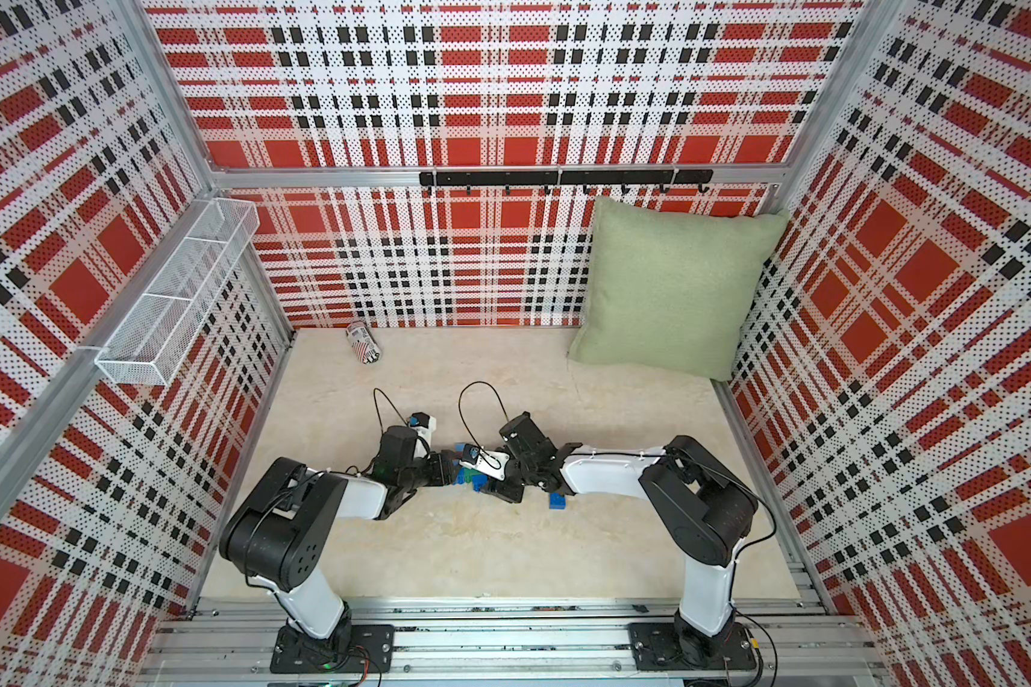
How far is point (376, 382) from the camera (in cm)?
113.4
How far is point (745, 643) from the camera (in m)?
0.747
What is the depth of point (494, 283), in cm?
118.5
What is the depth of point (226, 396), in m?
0.997
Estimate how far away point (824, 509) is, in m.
0.858
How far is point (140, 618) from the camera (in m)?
0.731
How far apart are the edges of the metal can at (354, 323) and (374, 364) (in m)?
0.145
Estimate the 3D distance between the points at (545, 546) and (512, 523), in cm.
7.8
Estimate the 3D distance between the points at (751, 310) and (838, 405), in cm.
31.3
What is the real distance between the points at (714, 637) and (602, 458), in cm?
29.8
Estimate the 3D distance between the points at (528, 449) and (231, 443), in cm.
69.9
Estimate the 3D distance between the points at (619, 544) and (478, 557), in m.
0.279
